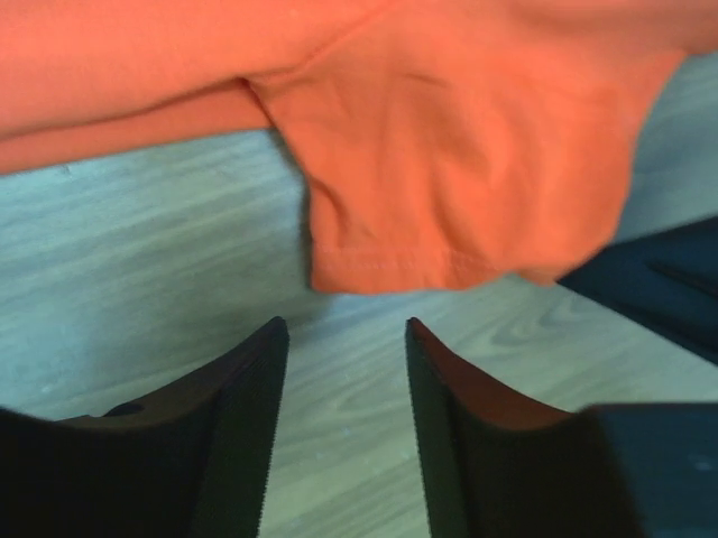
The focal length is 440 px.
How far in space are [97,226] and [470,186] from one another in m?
0.133

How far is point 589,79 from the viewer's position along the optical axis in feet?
0.593

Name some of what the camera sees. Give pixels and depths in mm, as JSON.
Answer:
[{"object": "hemmed sleeve", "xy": [449, 168], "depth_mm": 169}]

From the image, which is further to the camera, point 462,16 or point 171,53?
point 462,16

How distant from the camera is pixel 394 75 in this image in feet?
0.508

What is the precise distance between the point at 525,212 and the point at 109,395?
0.171m

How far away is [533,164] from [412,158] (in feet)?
0.158

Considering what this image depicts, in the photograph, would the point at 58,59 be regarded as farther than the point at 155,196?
No

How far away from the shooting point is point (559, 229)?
176mm

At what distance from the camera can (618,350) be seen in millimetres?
260

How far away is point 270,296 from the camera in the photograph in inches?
6.69

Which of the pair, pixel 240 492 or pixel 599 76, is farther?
pixel 599 76

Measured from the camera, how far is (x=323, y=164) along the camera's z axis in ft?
0.501

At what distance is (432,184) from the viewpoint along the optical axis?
0.171 meters

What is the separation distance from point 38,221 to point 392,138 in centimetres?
11.9

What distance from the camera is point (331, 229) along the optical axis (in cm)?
16.2

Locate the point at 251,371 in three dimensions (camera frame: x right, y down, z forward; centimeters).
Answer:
(-2.6, 2.2, 10.2)

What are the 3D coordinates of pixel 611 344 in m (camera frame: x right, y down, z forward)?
(0.147, 0.041, 0.256)
